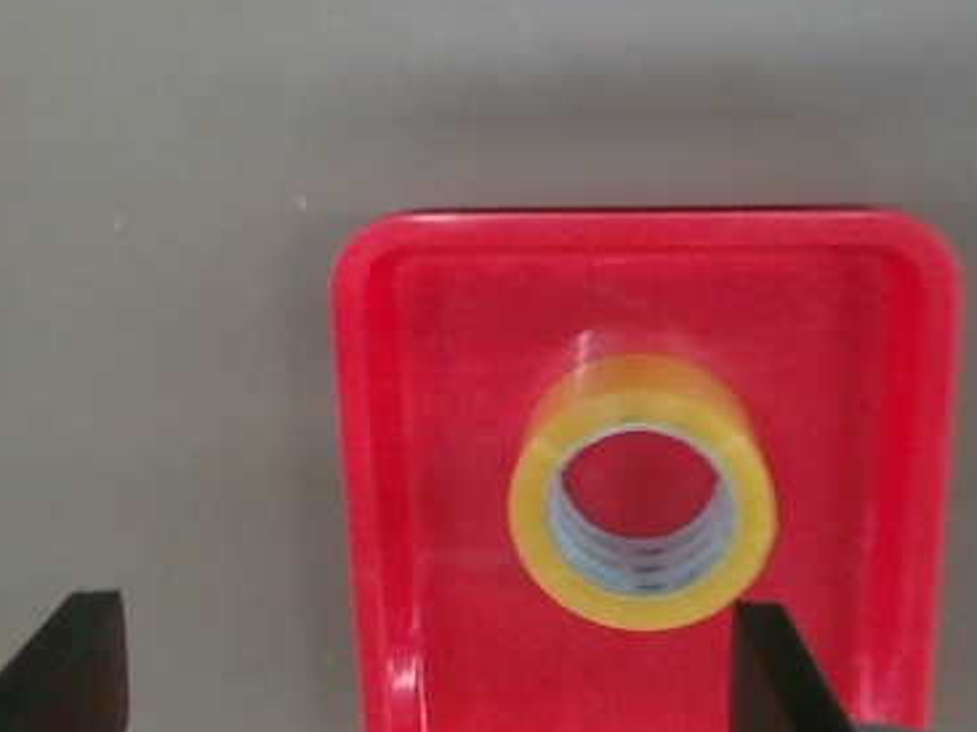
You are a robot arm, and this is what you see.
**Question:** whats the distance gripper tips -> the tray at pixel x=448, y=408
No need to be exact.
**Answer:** 33 centimetres.

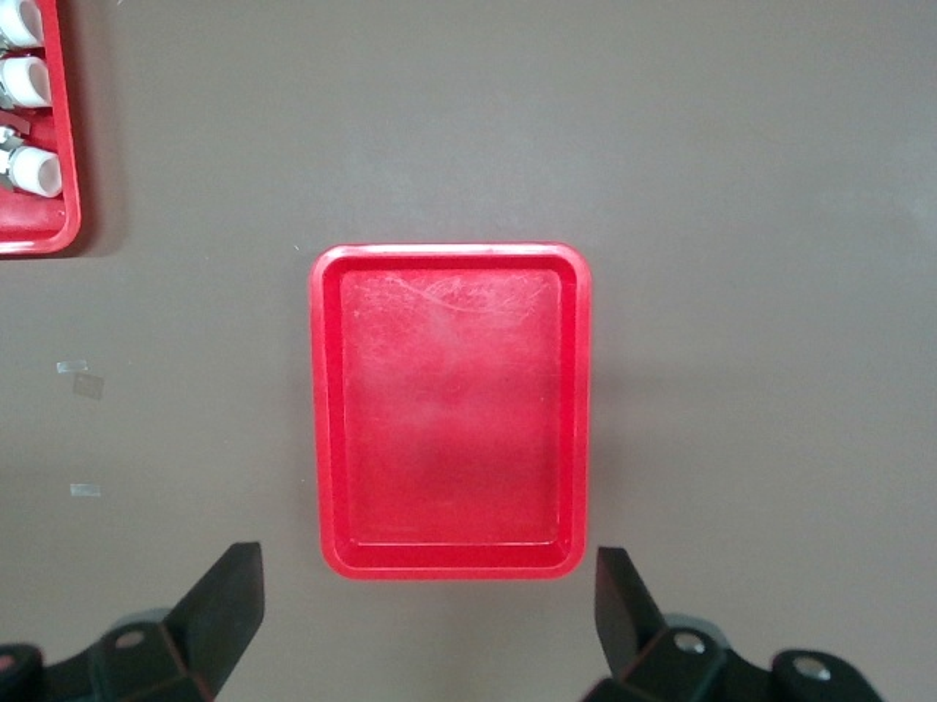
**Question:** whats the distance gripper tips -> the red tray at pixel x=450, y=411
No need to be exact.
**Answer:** 41 centimetres.

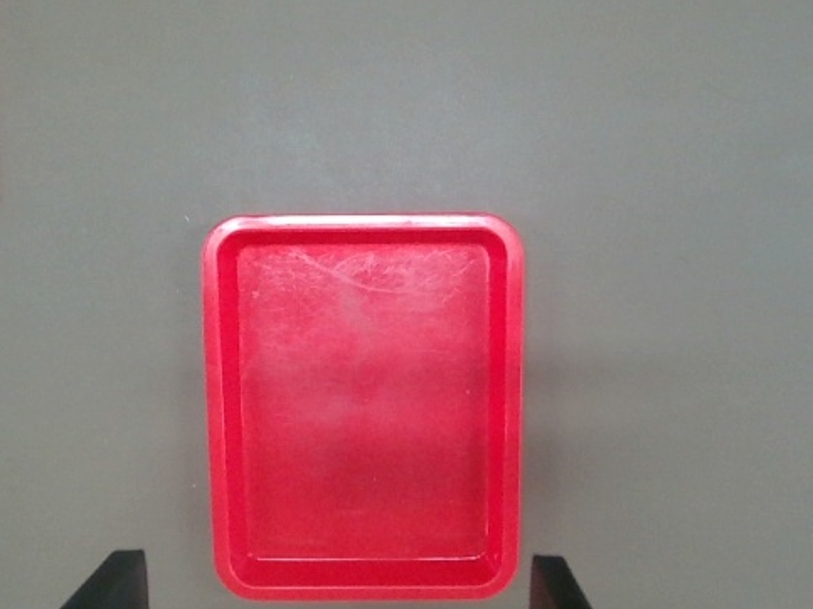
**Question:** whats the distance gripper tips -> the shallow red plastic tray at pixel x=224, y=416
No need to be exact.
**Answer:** 41 centimetres.

